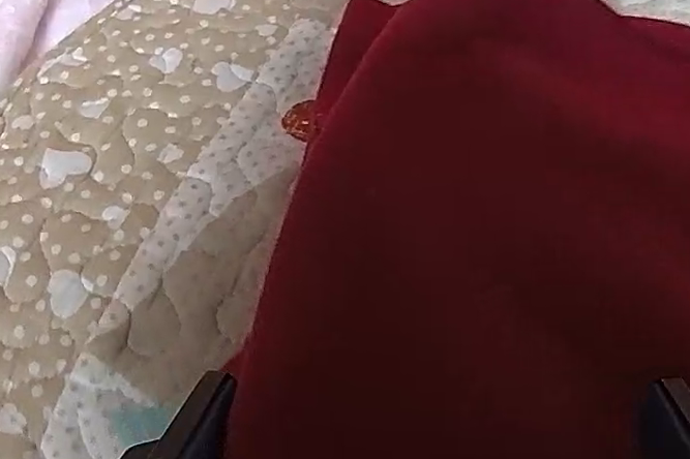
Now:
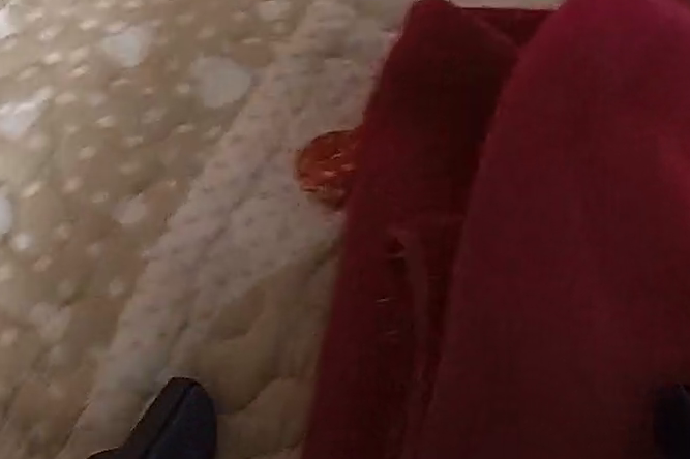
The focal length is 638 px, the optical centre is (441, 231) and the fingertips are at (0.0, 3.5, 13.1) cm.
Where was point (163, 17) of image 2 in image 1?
[190, 41]
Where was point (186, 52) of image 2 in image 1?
[207, 60]
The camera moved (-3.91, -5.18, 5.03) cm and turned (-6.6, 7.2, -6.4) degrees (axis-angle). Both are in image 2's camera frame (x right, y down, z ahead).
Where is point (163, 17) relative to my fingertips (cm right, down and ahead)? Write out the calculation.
In image 1: (190, 41)
Lens distortion: significant, but it mostly cancels in the depth
Without the rotation = (190, 41) rotated by (6.6, -7.2, 6.4) degrees = (108, -92)
Shift in y = -92 - 17 = -109 px
Pixels from centre = -92 - 231 = -323 px
Depth = (focal length * move down - pixels from centre * move ahead) / shift = (638 * (-5.18) - (-323) * 5.03) / (-109) = (-3304.84 - (-1624.69)) / (-109) = -1680.15 / (-109) = 15.4 cm
Right of the camera ~ -7.5 cm
Down from the camera ~ -5.8 cm
Offset = (right, down, depth) - fingertips = (-7.5, -5.8, 15.4) - (0.0, 3.5, 13.1) = (-7.5, -9.3, 2.3) cm
Between the fingers? no
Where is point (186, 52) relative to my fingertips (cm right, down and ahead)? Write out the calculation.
In image 1: (207, 60)
Lens distortion: significant, but it mostly cancels in the depth
Without the rotation = (207, 60) rotated by (6.6, -7.2, 6.4) degrees = (126, -67)
Shift in y = -67 - 52 = -119 px
Pixels from centre = -67 - 231 = -298 px
Depth = (focal length * move down - pixels from centre * move ahead) / shift = (638 * (-5.18) - (-298) * 5.03) / (-119) = (-3304.84 - (-1498.94)) / (-119) = -1805.9 / (-119) = 15.2 cm
Right of the camera ~ -6.6 cm
Down from the camera ~ -4.6 cm
Offset = (right, down, depth) - fingertips = (-6.6, -4.6, 15.2) - (0.0, 3.5, 13.1) = (-6.6, -8.1, 2.1) cm
Between the fingers? no
